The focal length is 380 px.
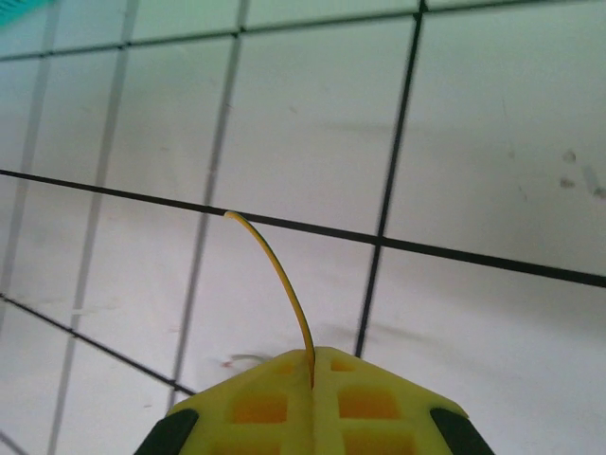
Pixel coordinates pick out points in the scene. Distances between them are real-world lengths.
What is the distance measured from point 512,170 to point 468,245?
0.03 m

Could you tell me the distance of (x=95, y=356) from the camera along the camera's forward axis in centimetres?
24.2

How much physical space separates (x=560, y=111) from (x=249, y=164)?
136 millimetres

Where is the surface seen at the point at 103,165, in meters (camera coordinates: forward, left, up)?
(0.254, 0.136, 0.045)

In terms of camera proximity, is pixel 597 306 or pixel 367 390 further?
pixel 597 306

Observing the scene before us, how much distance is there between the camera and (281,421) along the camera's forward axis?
0.06 m

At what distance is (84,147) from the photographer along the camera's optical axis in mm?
266

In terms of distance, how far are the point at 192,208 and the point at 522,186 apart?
6.38 inches

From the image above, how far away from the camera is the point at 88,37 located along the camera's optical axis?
0.900 feet

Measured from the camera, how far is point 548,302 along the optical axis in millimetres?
130

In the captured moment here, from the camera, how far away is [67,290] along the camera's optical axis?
0.858 ft

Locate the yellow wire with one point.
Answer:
(281,275)

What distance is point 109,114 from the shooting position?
25.5 centimetres

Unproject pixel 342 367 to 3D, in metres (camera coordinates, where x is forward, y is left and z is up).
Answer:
(0.078, -0.008, -0.028)

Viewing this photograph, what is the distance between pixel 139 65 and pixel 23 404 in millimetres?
260

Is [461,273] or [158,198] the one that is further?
[158,198]

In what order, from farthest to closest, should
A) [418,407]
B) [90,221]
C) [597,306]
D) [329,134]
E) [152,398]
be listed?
[90,221] > [152,398] > [329,134] > [597,306] > [418,407]

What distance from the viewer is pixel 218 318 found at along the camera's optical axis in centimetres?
19.8
